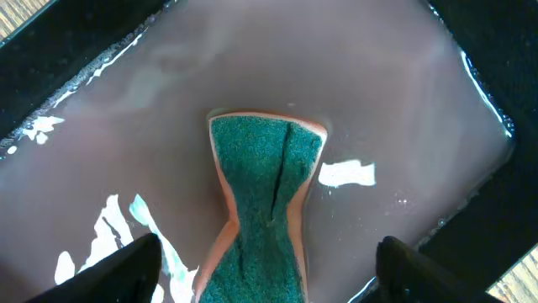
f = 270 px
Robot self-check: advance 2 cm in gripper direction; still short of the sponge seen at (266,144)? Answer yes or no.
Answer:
yes
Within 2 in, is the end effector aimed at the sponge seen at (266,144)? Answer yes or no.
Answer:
yes
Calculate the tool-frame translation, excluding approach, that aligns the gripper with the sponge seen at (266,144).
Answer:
0.1 cm to the left, then 2.6 cm up
